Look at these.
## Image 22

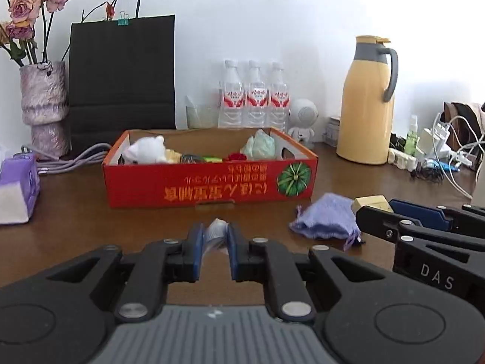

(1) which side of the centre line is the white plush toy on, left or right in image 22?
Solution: left
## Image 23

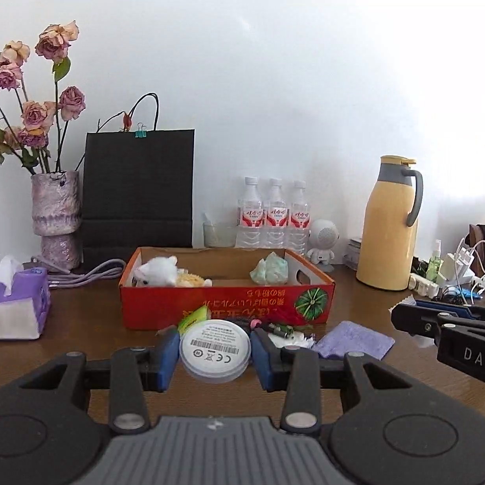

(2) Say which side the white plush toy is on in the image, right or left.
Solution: left
